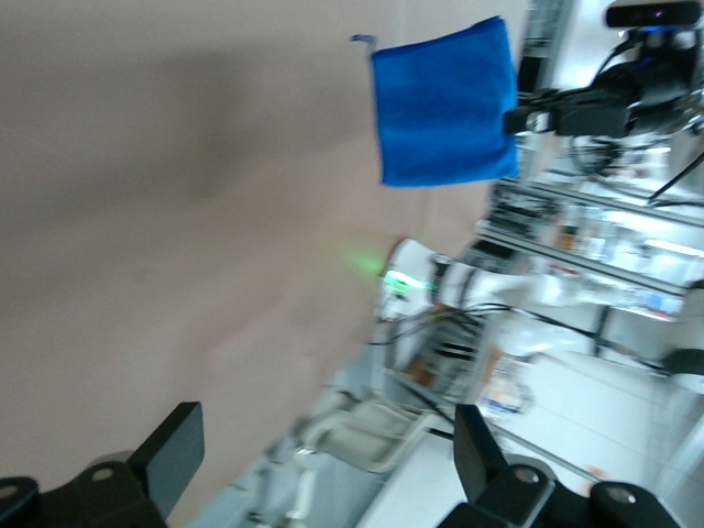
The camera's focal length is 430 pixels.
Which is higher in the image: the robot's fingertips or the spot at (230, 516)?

the robot's fingertips

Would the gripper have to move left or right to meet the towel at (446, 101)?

right

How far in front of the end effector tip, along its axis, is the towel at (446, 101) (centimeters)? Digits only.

29.2

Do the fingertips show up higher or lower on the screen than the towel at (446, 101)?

lower

